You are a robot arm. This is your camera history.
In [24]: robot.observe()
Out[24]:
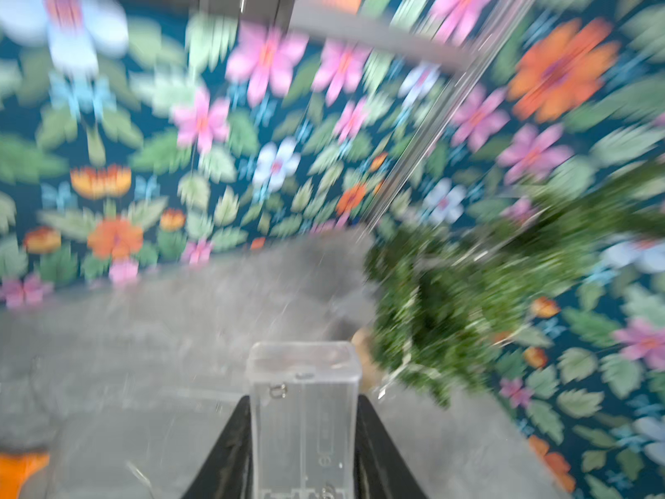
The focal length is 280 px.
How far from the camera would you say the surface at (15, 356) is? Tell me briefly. 32.6 cm or so.
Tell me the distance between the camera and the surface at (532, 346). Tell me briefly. Estimated at 60.2 cm.
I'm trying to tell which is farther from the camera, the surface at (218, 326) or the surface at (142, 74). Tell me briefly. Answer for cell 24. The surface at (218, 326), I'd say.
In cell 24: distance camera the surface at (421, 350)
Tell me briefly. 30.6 cm from the camera.
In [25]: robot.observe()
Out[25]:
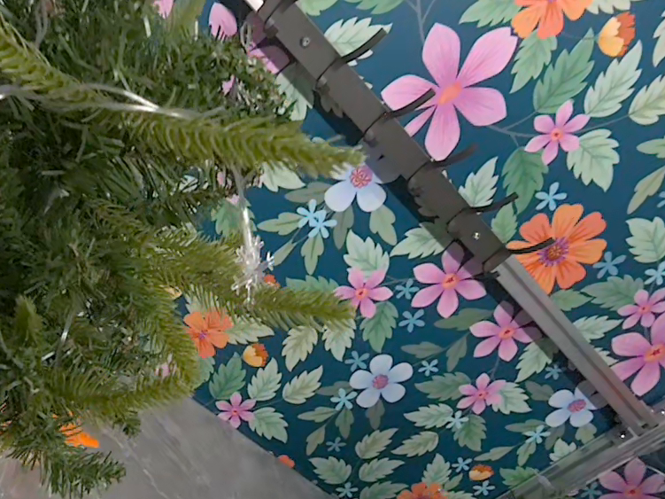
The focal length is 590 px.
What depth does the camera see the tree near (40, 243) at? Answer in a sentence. I'd estimate 25.8 cm.
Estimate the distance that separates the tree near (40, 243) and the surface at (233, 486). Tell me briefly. Approximately 53.9 cm.
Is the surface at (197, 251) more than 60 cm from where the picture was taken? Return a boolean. False
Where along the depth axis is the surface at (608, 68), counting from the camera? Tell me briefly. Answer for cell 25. Close to 73.6 cm.
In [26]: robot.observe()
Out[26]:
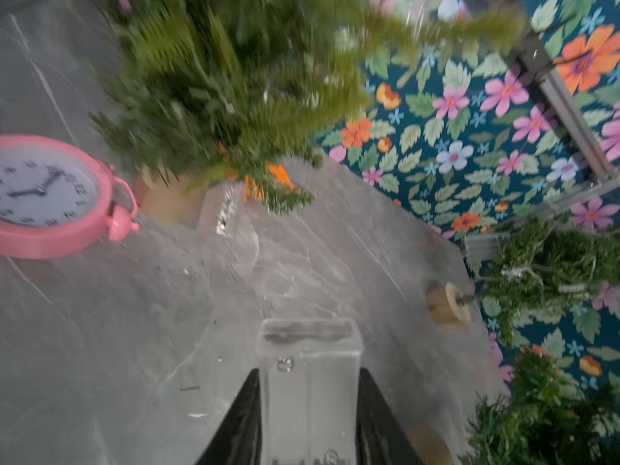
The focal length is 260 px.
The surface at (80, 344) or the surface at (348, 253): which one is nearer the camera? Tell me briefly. The surface at (80, 344), by the look of it.
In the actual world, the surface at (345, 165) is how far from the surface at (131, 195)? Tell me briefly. 53.2 cm or so.
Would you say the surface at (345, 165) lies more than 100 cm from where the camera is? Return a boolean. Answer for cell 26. False
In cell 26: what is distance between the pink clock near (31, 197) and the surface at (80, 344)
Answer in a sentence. I get 12.8 cm.
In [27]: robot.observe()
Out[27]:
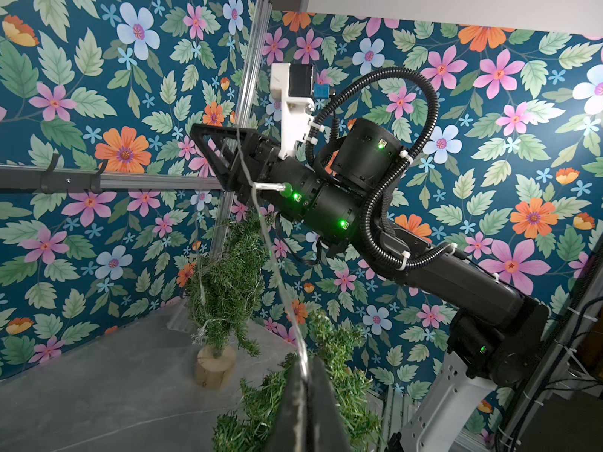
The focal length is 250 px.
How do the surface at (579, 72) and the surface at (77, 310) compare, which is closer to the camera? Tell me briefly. Looks like the surface at (579, 72).
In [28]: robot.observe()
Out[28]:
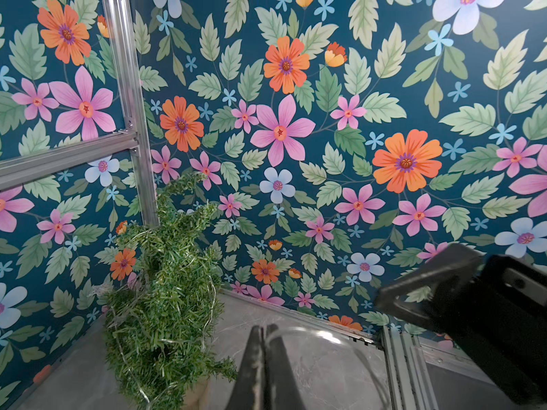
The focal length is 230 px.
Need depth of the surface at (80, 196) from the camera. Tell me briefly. Looks like 49.5 cm.
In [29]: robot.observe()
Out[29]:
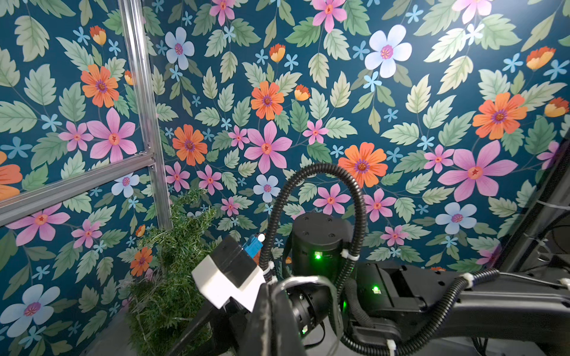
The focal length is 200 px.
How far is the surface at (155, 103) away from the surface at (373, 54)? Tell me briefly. About 59.1 cm apart.
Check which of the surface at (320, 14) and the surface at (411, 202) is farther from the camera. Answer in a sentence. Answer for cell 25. I think the surface at (411, 202).
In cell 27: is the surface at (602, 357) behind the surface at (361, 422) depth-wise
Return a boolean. True
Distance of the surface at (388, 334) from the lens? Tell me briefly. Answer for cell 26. About 46.9 cm.
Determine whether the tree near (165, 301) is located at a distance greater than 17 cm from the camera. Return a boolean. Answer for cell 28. True
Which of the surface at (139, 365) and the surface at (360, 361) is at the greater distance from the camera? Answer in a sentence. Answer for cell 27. The surface at (360, 361) sits farther back.
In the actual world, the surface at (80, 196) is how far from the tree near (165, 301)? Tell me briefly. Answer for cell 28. Around 37.7 cm.
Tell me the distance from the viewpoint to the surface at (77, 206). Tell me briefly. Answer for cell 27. Roughly 56.6 cm.
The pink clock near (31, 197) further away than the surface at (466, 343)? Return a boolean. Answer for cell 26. False
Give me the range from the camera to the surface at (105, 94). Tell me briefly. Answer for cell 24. 27.6 cm.
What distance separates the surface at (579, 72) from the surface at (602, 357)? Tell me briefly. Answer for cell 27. Around 59.1 cm.
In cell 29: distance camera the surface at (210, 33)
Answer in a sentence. That's 49.0 cm.
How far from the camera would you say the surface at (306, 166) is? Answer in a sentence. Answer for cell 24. It's 53.0 cm away.
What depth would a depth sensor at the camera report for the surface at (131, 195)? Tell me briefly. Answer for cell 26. Somewhere near 30.8 cm.
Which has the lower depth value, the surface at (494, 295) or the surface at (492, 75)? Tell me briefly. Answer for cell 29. the surface at (494, 295)
